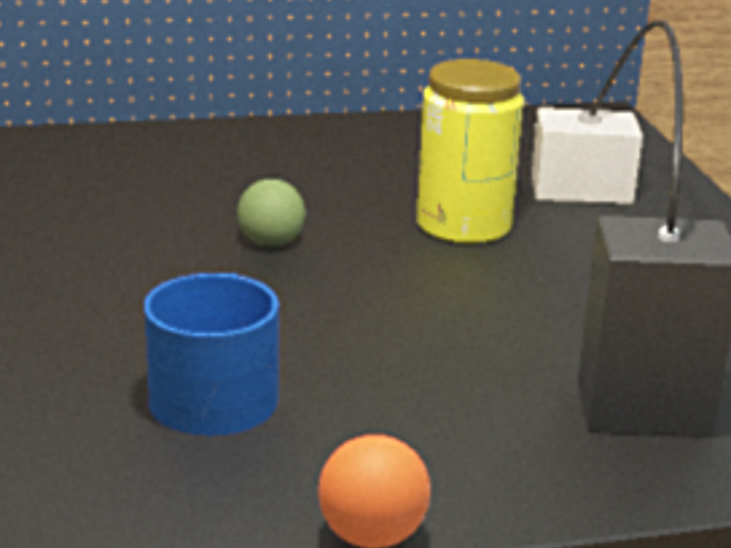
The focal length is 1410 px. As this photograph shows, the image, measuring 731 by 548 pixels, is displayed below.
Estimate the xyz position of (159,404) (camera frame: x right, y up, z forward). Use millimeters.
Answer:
(-139, -88, 957)

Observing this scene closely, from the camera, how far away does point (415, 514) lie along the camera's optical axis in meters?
0.822

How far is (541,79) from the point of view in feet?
5.068

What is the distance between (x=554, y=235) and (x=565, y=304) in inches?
5.24

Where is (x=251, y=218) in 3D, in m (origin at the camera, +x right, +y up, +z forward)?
(-0.095, 0.046, 1.183)

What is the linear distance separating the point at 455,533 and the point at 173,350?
22.1cm

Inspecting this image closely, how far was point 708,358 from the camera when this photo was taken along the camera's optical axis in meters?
0.938

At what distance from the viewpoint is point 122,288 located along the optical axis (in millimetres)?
1136

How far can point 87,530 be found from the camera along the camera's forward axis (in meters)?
0.856

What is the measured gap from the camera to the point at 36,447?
93.4 cm

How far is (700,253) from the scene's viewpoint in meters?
0.914

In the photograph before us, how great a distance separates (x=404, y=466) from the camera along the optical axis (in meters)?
0.821

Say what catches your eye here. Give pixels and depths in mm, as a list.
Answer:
- jar (468, 151): 1187 mm
- ball (270, 213): 1178 mm
- mug (210, 366): 927 mm

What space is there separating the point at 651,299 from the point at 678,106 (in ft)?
0.442
